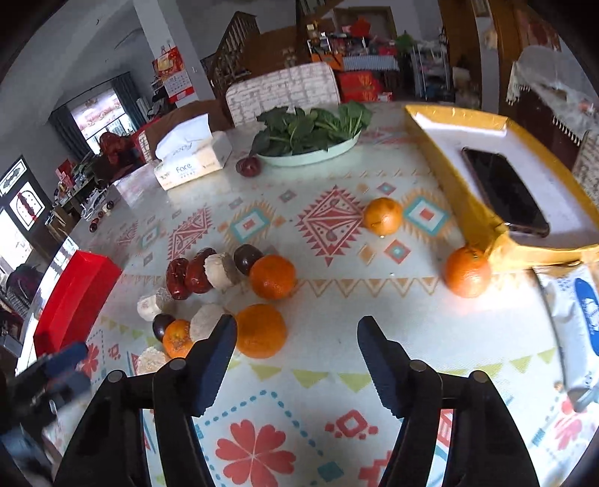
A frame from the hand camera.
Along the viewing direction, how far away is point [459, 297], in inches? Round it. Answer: approximately 5 in
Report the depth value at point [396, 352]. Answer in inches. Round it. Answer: approximately 3 in
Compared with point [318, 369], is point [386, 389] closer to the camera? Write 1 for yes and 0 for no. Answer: 1
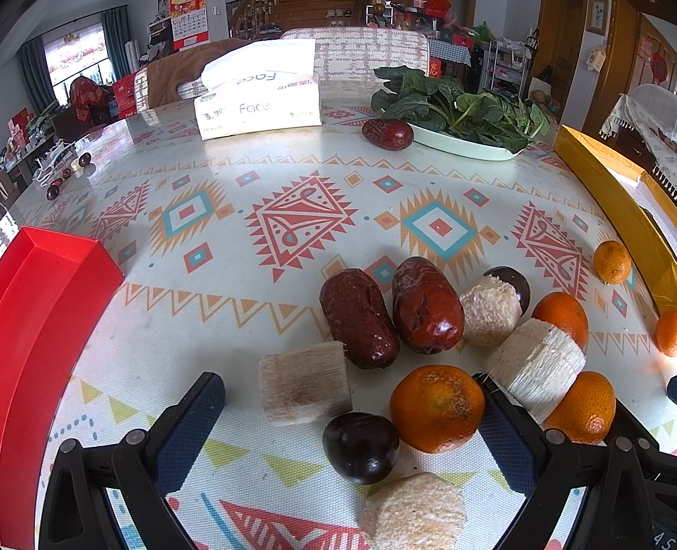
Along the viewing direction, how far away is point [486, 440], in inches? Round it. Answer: approximately 3 in
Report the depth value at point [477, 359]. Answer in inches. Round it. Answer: approximately 5 in
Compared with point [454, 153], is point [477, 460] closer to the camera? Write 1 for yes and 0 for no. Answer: 1
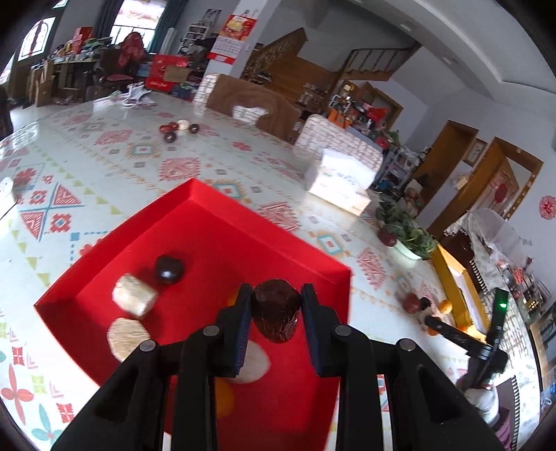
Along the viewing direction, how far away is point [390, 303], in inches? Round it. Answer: approximately 12 in
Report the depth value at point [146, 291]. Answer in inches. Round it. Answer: approximately 5 in
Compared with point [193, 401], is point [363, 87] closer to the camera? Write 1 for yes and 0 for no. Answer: 0
